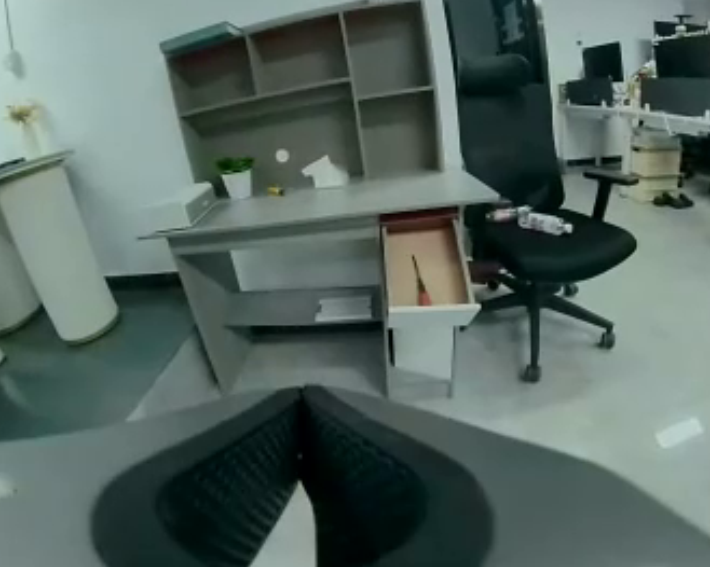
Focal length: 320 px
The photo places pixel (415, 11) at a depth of 85.9 cm.
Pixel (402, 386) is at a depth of 114.2 cm.
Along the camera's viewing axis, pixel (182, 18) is 86.8 cm out.
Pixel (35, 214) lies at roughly 85.6 cm from the camera.
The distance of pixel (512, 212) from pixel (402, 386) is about 85.6 cm.
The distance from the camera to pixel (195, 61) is 95.1 cm.
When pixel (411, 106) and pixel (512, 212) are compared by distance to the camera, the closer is pixel (411, 106).
